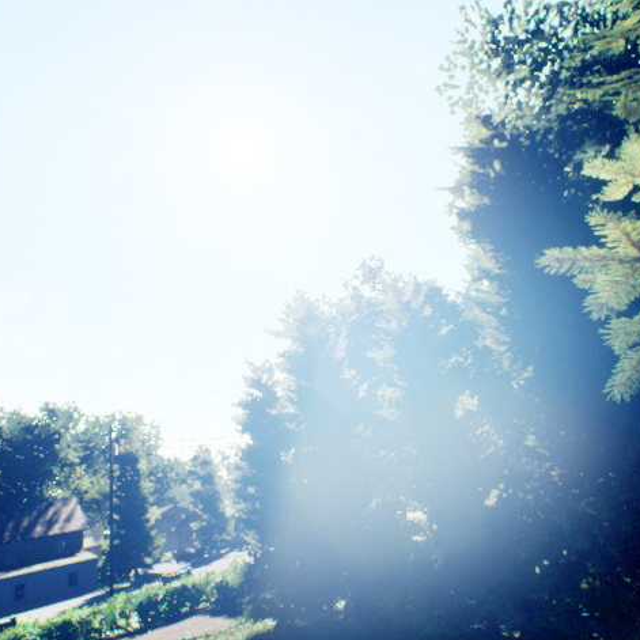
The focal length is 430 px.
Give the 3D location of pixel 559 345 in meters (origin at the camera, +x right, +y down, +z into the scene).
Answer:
(6.39, 0.70, 11.46)

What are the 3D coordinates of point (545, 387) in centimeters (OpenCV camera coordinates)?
(612, 185, 1161)

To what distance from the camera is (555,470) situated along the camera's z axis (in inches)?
496

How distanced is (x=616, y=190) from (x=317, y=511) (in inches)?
618

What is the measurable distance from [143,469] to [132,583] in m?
12.3

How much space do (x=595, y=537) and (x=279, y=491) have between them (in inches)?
564

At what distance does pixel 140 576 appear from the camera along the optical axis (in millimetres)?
50203

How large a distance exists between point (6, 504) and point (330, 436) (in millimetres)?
65176

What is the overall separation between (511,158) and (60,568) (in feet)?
195

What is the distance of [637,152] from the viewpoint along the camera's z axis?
4725 millimetres

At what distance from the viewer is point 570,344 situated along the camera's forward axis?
11.3m

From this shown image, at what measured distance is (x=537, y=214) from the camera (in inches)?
509

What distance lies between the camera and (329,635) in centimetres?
1656

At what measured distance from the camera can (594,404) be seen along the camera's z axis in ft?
34.8

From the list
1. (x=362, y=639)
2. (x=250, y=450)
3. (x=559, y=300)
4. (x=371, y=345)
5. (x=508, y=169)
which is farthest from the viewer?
(x=371, y=345)

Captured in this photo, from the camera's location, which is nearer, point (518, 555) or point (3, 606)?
point (518, 555)

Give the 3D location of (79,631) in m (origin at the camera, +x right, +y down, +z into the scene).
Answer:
(-12.65, 16.43, 23.01)

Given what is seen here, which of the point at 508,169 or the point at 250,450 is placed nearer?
the point at 508,169

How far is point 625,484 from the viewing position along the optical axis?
11.3 metres

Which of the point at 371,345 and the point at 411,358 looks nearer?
the point at 411,358

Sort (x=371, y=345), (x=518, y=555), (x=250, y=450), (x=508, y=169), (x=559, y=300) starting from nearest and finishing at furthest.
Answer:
(x=559, y=300) → (x=518, y=555) → (x=508, y=169) → (x=250, y=450) → (x=371, y=345)

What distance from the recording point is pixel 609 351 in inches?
415

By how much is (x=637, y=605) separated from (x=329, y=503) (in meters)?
10.3
